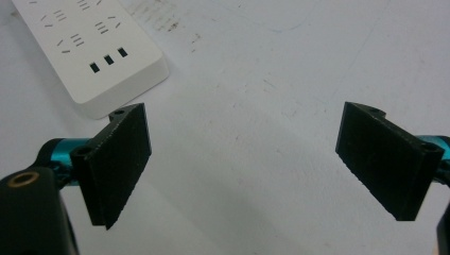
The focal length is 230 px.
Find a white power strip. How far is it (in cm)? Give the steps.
Location: (105, 56)
Endpoints: (51, 62), (128, 15)
Apparent size = √((128 - 51)² + (62 - 15)²) = 90 px
Physical size ≈ 8.4 cm
Distance from the camera = focal length × physical size / apparent size = 230 × 8.4 / 90 = 21.5 cm
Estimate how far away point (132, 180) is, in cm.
8.9
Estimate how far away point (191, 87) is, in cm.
23.0
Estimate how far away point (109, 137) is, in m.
0.076
